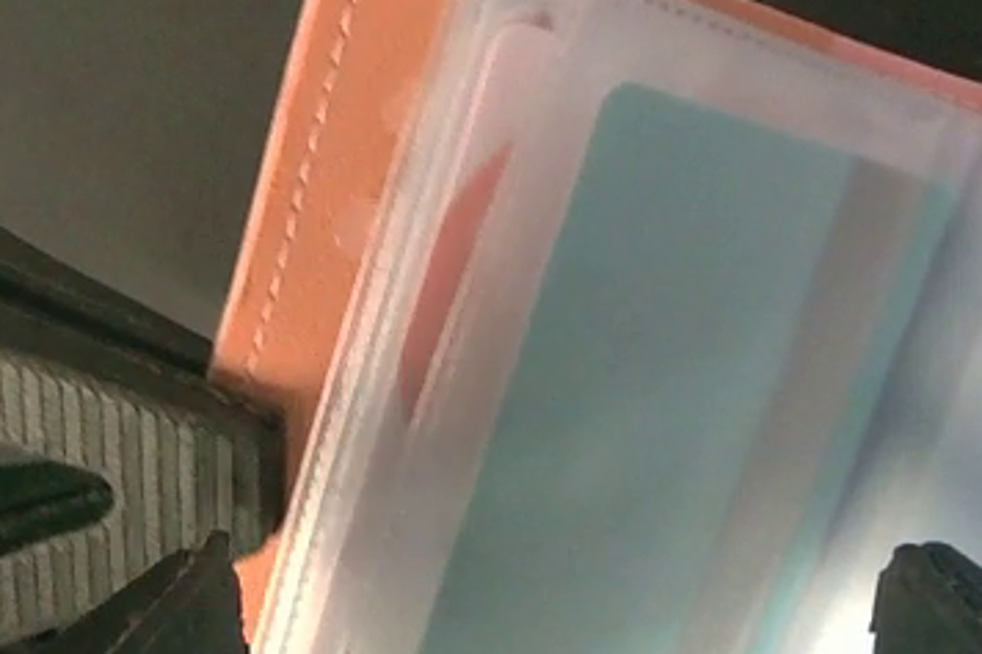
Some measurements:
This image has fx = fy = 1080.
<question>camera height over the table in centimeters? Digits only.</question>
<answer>14.5</answer>
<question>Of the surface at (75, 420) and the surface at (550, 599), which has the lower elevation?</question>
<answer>surface at (550, 599)</answer>
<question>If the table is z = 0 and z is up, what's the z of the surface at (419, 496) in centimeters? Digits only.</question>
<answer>6.2</answer>
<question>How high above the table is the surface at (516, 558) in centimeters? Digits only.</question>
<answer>5.2</answer>
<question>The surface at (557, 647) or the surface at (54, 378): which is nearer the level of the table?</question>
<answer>surface at (557, 647)</answer>
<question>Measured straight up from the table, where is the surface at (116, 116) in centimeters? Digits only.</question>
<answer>0.0</answer>
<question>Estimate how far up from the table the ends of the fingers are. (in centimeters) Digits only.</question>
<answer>6.2</answer>
